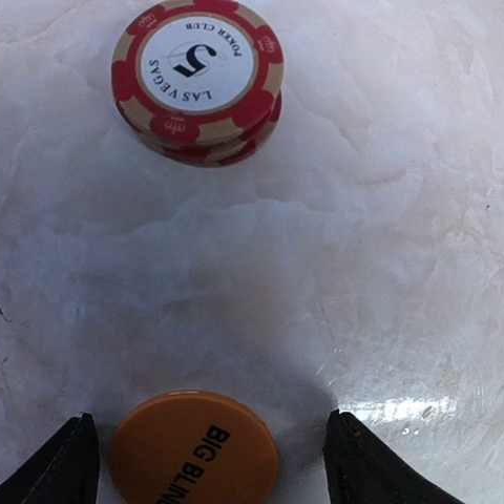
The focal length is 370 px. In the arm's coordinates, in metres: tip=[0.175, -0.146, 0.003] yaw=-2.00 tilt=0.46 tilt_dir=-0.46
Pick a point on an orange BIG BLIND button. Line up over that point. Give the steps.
Orange BIG BLIND button: at (189, 446)
Where the gripper would land: (210, 436)
Gap right in the picture ~ -0.007 m
Gap up in the picture ~ -0.002 m
Picture right, in the arm's axes = (cos(yaw), sin(yaw)) = (cos(-2.00), sin(-2.00)) = (-0.416, -0.909)
Picture up, in the arm's axes = (-sin(yaw), cos(yaw)) = (0.909, -0.416)
Move = gap right * picture right + gap up * picture up = -0.007 * (-0.416, -0.909) + (-0.002) * (0.909, -0.416) = (0.001, 0.007) m
Target = tip + move = (0.175, -0.146) + (0.001, 0.007) = (0.176, -0.139) m
Length of the move = sqrt(0.001**2 + 0.007**2) = 0.007 m
Lined up before the move (within 0.02 m)? 0.007 < 0.02, so yes
